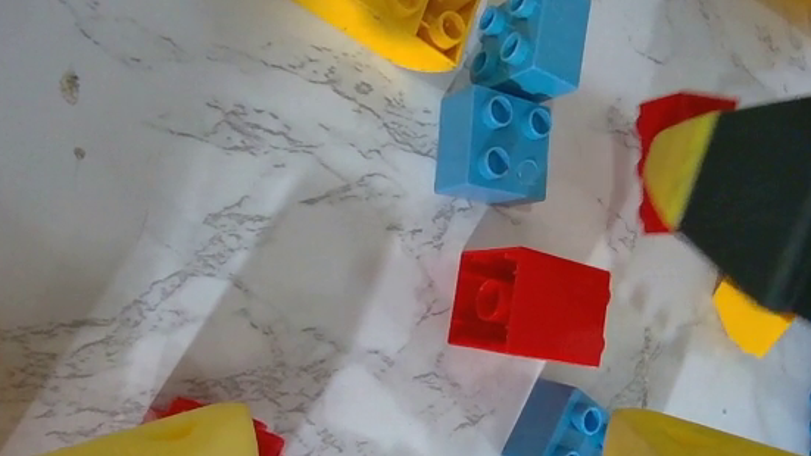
Prompt: Along its longest axis, how long is the red lego located at (530, 308)? Measure in mm.
Response: It's 49 mm long.

Prompt: 70 mm of clearance, enough for the red lego located at (530, 308)? True or false?
Response: True

Prompt: what depth is the blue lego located at (567, 431) at
Measure in mm.
Response: Approximately 191 mm.

